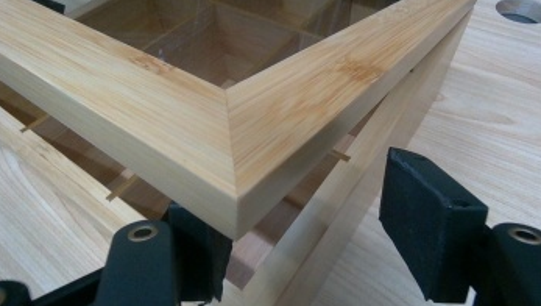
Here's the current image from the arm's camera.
Question: How far does point (479, 275) lie from the point of view of this shot? I need it in cm. No need to be exact. Number only.
Answer: 7

Question: Please determine how far apart point (332, 278) and point (0, 206) are. I need it in cm. No need to be exact. Number only.
Answer: 22

Question: What's the camera depth reading for point (332, 278)? I need it in cm. No need to be exact. Number only.
Answer: 18

